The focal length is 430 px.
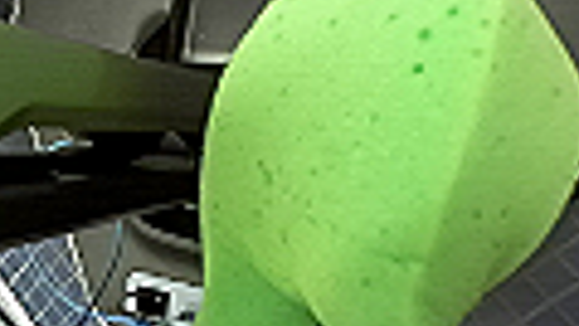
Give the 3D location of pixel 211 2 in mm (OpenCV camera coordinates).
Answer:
(-85, -176, 458)

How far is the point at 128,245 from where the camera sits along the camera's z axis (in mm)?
456

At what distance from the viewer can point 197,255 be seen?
0.430m

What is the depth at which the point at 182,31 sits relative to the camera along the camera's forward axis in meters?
0.454

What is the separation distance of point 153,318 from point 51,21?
0.359 meters

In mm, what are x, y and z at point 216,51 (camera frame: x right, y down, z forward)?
(-79, -121, 454)

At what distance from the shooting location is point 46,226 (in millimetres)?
159

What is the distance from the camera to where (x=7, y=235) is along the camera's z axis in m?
0.144

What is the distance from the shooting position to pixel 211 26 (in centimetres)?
45.6

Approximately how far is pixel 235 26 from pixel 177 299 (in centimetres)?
29.0

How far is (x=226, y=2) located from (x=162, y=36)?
0.077 meters

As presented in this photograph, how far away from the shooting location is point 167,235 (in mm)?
413

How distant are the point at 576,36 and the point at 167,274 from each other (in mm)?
426

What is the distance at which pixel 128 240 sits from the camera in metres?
0.456

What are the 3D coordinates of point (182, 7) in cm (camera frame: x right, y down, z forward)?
(-11.5, -16.7, 44.9)

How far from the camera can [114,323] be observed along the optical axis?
468mm
